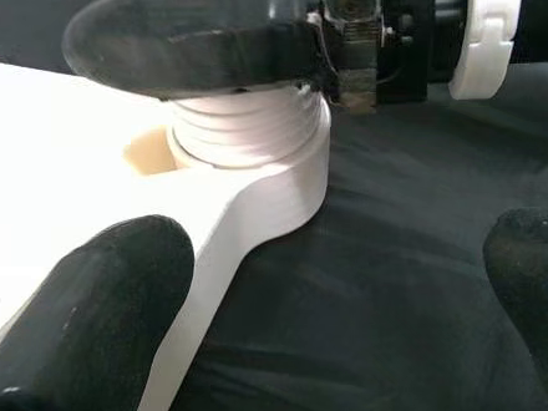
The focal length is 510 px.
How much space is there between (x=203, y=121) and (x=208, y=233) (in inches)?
1.17

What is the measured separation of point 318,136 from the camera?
0.149 m

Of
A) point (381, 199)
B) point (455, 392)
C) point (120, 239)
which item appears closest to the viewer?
point (120, 239)

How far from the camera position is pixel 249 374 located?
13.7 cm

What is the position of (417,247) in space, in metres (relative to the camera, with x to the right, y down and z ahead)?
(0.045, 0.013, 0.158)

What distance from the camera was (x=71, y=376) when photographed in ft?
0.194

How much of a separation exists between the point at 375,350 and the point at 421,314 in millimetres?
17

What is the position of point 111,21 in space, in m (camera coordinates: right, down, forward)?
(-0.031, -0.036, 0.099)

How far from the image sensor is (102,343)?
0.066 meters

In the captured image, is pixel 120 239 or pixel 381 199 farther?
pixel 381 199

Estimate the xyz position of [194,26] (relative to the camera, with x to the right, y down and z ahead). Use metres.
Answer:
(-0.014, -0.033, 0.094)

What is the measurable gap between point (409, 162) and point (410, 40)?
0.086 metres

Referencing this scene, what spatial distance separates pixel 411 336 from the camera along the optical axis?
0.137 m

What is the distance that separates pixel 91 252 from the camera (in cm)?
7.3

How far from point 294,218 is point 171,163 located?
4.4cm

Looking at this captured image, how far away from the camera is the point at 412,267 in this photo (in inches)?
6.03

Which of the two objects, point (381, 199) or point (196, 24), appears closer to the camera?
point (196, 24)

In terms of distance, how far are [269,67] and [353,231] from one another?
82 mm

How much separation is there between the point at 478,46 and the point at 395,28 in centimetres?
1.7

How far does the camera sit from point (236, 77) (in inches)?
3.91

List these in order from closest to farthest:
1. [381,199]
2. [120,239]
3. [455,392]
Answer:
[120,239] < [455,392] < [381,199]

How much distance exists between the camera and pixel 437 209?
0.168 metres

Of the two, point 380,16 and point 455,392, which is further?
point 455,392
